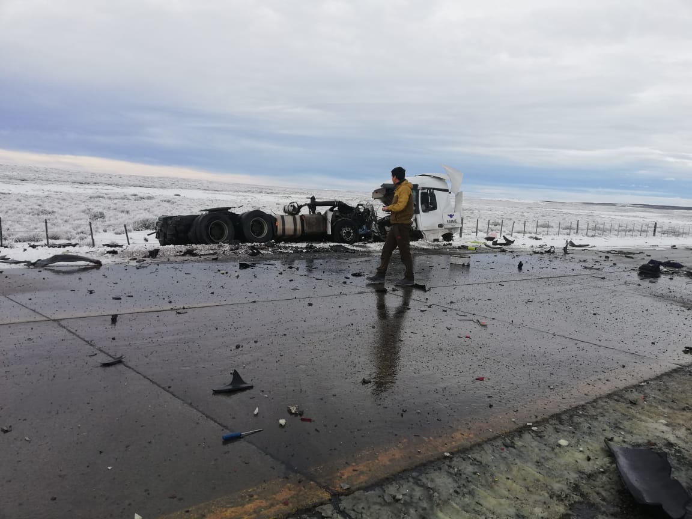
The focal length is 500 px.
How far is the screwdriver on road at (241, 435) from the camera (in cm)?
318.0
